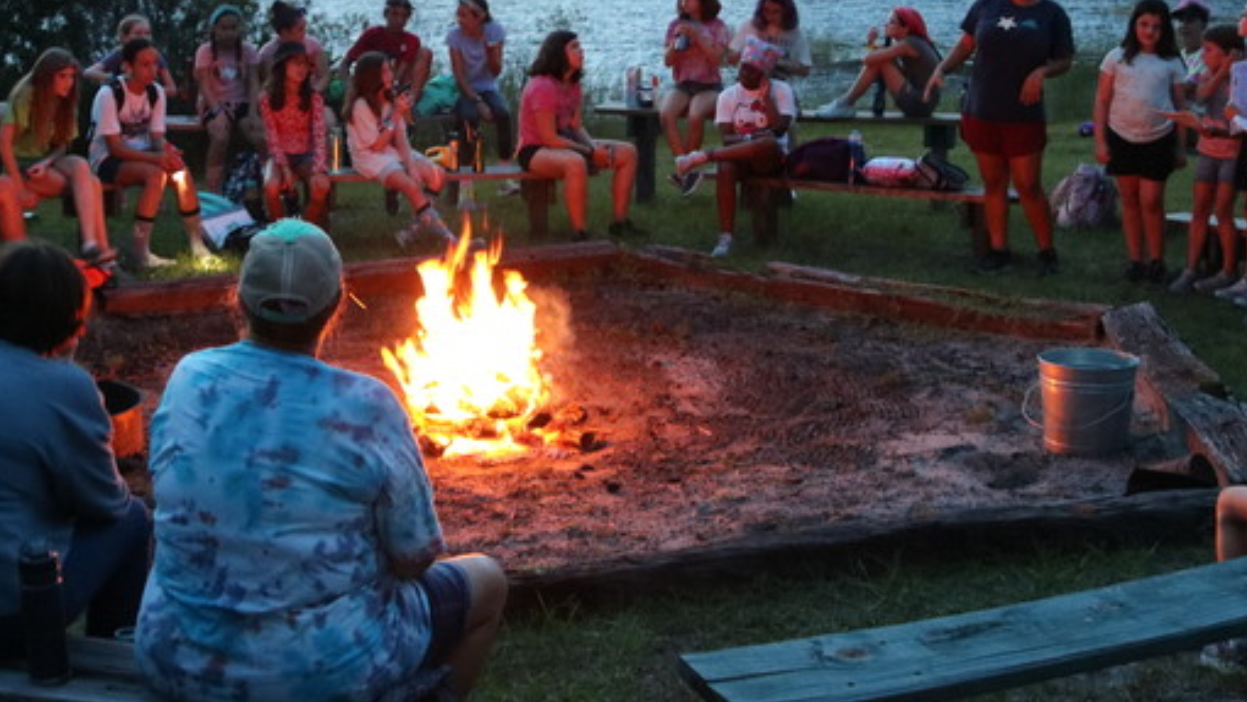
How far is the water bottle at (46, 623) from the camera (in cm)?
384.6
